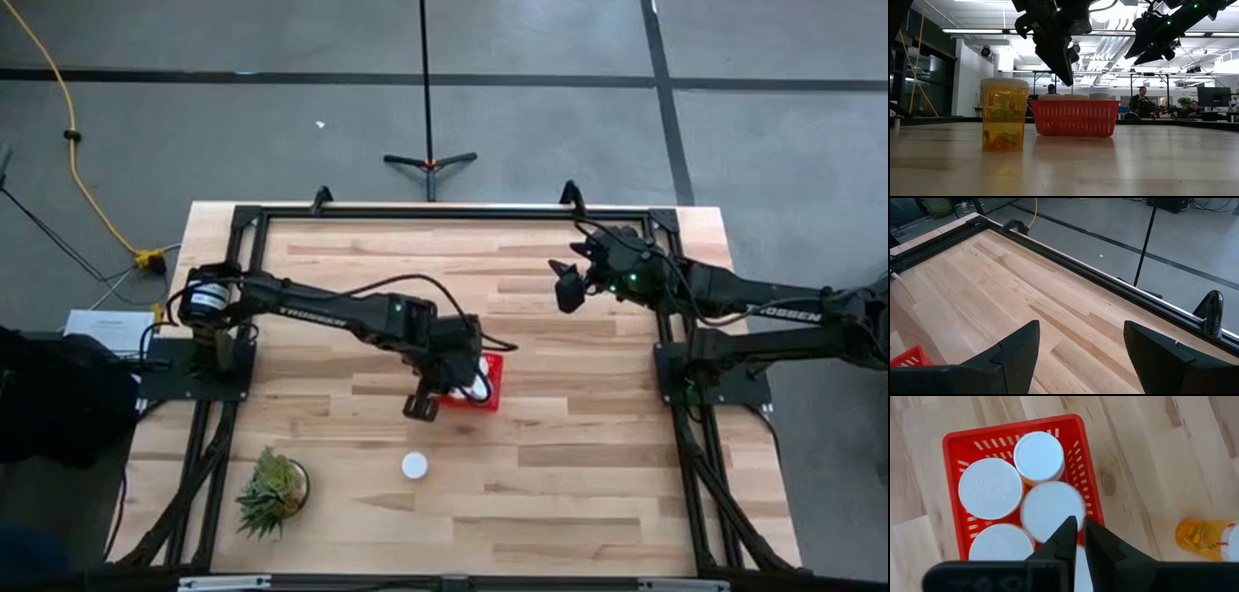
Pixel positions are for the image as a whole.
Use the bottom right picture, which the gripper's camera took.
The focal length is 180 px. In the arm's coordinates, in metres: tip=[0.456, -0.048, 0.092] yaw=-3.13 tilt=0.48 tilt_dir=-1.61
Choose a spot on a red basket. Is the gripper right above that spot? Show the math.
Red basket: at (1085, 485)
Where the gripper would land: (1073, 523)
Error right in the picture: about 0.007 m
Error up in the picture: about 0.034 m
Picture right, in the arm's axes = (cos(yaw), sin(yaw)) = (cos(-3.13), sin(-3.13)) = (-1.000, -0.012)
Picture up, in the arm's axes = (-sin(yaw), cos(yaw)) = (0.012, -1.000)
Move = error right * picture right + error up * picture up = 0.007 * (-1.000, -0.012) + 0.034 * (0.012, -1.000) = (-0.007, -0.034) m
Target = tip + move = (0.456, -0.048) + (-0.007, -0.034) = (0.449, -0.082) m
Distance to move = sqrt((-0.007)^2 + (-0.034)^2) = 0.035 m
Lined up (within 0.02 m)? 0.035 >= 0.02, so no
